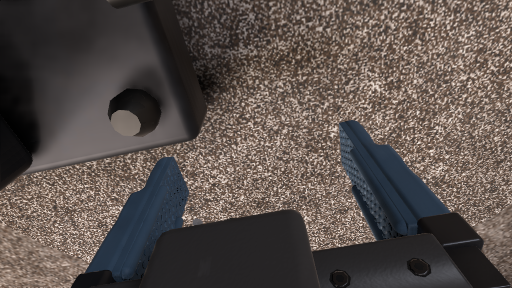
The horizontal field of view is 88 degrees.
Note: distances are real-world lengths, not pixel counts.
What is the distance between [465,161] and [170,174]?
0.258 meters

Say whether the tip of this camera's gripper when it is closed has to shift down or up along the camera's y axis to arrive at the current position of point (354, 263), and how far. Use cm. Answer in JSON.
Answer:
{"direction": "down", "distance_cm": 2.0}

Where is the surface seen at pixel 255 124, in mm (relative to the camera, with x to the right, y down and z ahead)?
(0, -16, 222)

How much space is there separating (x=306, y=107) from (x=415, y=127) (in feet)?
0.315

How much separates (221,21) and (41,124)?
13.0 centimetres

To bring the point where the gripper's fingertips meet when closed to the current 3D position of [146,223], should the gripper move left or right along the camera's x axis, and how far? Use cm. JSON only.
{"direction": "left", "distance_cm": 4.7}

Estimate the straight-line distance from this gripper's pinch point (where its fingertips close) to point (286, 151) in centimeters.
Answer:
8.2

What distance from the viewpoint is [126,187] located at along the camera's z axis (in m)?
0.252

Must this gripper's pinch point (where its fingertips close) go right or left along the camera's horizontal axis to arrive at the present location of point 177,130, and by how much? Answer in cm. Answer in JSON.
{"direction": "left", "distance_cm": 5.1}

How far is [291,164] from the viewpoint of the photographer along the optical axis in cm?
24.3

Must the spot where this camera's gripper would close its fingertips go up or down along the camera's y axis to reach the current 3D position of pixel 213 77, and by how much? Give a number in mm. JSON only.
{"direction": "up", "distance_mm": 59}

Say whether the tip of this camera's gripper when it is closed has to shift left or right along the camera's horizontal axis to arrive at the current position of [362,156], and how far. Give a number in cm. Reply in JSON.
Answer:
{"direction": "right", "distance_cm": 4.5}

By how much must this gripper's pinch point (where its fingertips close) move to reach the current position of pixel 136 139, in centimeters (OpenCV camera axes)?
(-7.8, -1.2, 1.2)

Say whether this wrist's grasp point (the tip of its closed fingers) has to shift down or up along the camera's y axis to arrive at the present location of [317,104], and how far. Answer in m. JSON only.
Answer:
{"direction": "up", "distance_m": 0.041}

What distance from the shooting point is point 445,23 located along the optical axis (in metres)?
0.186

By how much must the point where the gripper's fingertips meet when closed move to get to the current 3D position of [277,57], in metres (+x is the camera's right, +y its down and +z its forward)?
(0.014, -0.072, 0.037)

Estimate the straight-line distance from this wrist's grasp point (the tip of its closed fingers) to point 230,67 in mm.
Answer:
80

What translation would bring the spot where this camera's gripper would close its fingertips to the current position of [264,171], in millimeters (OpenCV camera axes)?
(6, 16, 88)

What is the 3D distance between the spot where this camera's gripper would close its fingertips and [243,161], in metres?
0.083

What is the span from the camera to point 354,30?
18.7 cm
